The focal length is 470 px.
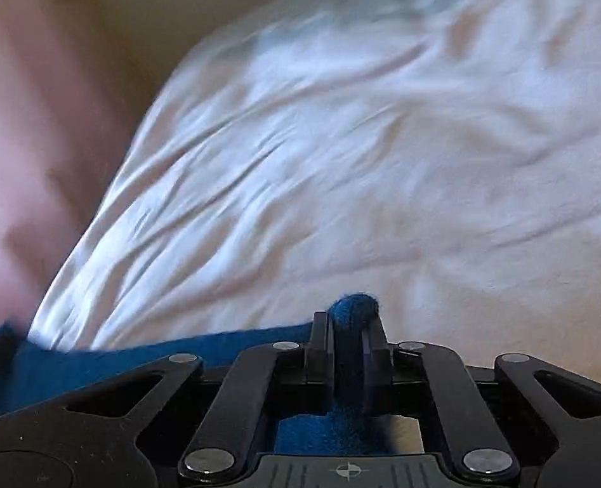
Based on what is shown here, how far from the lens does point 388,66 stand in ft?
1.537

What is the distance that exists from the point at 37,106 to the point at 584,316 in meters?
1.282

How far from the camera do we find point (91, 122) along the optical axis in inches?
51.09

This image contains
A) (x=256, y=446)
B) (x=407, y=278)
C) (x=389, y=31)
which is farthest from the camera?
(x=389, y=31)

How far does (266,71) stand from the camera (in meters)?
0.564

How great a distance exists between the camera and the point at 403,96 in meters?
0.413

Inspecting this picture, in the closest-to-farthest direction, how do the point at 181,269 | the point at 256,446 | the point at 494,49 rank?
the point at 256,446, the point at 181,269, the point at 494,49

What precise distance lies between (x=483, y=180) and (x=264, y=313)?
166mm

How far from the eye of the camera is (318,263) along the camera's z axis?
296 mm

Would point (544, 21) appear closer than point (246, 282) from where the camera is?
No

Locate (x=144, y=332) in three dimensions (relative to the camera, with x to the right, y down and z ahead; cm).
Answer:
(-10.8, 6.1, 31.3)

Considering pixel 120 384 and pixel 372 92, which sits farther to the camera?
pixel 372 92

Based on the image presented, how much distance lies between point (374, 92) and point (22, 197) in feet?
3.170

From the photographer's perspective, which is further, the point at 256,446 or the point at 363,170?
the point at 363,170

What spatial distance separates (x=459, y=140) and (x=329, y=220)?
0.117m

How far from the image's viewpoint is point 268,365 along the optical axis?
0.297 feet

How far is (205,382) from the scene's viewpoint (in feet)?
0.293

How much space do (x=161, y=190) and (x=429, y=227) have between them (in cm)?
25.2

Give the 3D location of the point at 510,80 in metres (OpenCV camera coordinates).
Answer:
(0.184, -0.143, 0.372)

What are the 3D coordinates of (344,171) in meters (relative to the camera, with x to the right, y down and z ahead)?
(0.033, -0.054, 0.352)

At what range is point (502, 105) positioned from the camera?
349 millimetres

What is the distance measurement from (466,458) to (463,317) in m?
0.184

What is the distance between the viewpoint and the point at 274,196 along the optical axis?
0.357m
